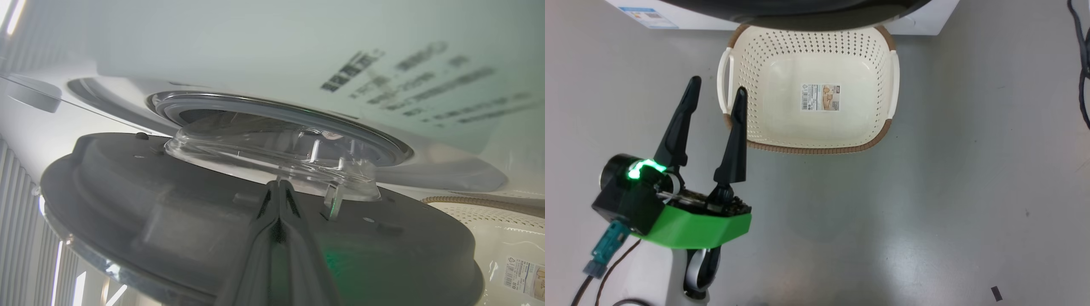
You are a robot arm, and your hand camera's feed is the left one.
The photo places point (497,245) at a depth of 340 mm.
